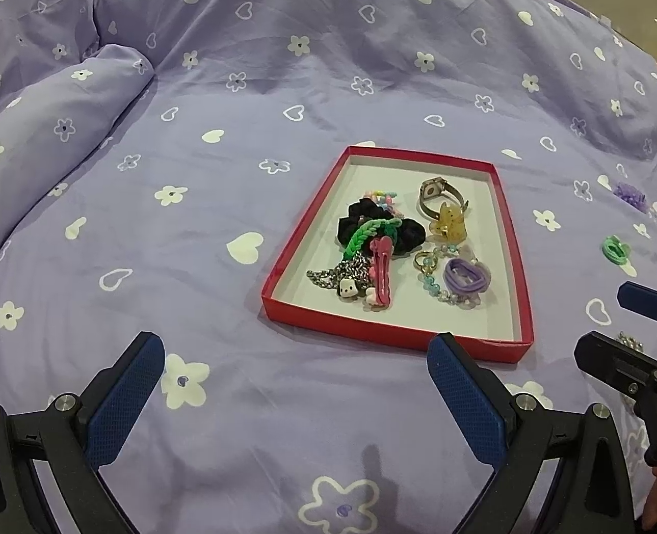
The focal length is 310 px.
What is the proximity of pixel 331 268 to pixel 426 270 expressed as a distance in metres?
0.089

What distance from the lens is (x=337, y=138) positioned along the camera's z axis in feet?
1.508

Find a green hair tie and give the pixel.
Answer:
[616,250]

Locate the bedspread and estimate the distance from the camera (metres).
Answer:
(259, 62), 0.488 metres

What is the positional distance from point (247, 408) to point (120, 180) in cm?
38.7

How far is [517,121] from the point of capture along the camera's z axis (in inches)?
19.17

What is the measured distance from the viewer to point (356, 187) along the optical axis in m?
0.390

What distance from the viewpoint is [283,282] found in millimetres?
274

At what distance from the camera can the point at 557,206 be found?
0.354 meters

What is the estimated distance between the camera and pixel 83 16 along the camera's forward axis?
1.293 ft

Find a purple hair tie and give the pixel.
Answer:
[466,275]

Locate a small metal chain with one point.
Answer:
(629, 344)

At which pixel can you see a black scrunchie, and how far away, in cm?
[361, 221], 31.3 cm

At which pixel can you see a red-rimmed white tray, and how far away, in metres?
[289, 261], 0.282 metres

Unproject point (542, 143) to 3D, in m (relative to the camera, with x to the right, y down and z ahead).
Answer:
(0.416, -0.221, 0.464)

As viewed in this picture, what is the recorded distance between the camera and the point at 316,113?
18.91 inches

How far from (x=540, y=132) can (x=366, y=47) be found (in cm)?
37.7

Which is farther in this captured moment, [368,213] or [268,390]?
[368,213]

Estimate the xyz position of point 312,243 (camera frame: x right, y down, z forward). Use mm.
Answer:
(-16, -24, 318)

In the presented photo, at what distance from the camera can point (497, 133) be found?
0.463 meters

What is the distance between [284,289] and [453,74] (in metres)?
0.535

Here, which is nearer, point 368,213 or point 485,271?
point 485,271
